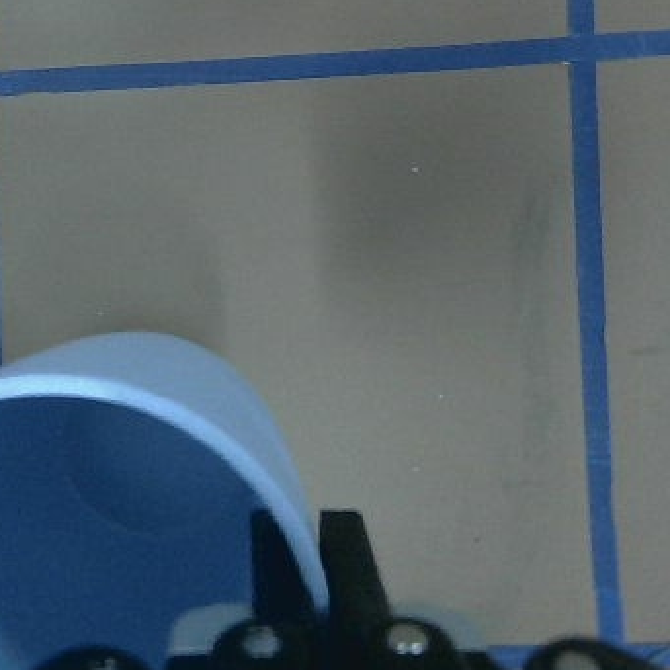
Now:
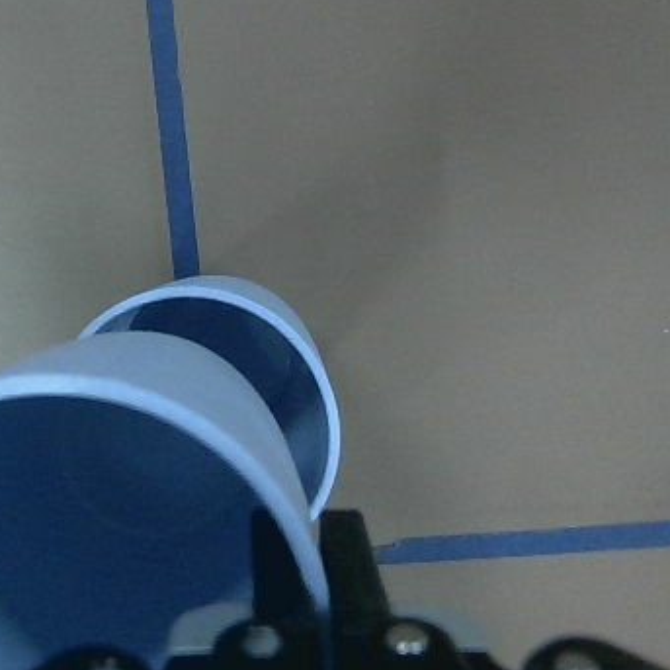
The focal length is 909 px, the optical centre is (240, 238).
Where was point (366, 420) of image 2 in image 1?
hidden
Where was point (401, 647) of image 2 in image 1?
on the gripper
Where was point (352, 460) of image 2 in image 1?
hidden
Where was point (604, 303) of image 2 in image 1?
[360, 440]
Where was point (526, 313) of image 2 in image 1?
[290, 444]
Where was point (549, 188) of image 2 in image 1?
[315, 332]
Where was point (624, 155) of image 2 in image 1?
[381, 307]
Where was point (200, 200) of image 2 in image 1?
[5, 321]
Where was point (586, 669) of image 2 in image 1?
on the gripper
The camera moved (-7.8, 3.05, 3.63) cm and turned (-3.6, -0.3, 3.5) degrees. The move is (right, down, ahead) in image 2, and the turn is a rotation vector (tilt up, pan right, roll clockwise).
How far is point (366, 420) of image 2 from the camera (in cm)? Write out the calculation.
Match in image 1: hidden, so can't triangulate
Depth by eye ≈ 34.1 cm
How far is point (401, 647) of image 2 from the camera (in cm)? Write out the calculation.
Match in image 1: it moves with the camera, so can't triangulate
Depth by eye ≈ 11.1 cm
